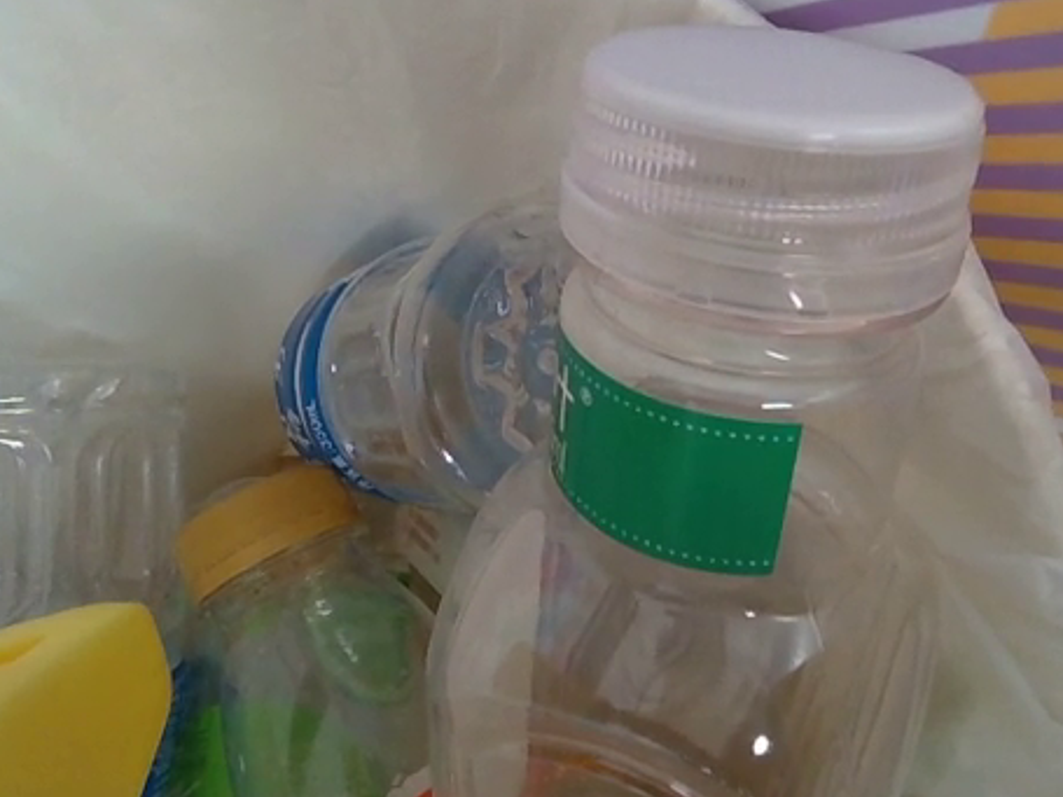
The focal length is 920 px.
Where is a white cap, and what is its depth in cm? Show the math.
Pixel: (767, 174)
Edge pixels: (573, 138), (969, 208)
Apparent size = √((969 − 573)² + (208 − 138)²) = 402 px
True size ≈ 4.2 cm
Distance from the camera = focal length × true size / apparent size = 920 × 4.2 / 402 = 9.6 cm
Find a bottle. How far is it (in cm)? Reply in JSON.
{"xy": [685, 641], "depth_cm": 10.3}
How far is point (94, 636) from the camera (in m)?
0.082
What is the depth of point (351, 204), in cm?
21.2
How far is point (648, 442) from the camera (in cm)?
9.8
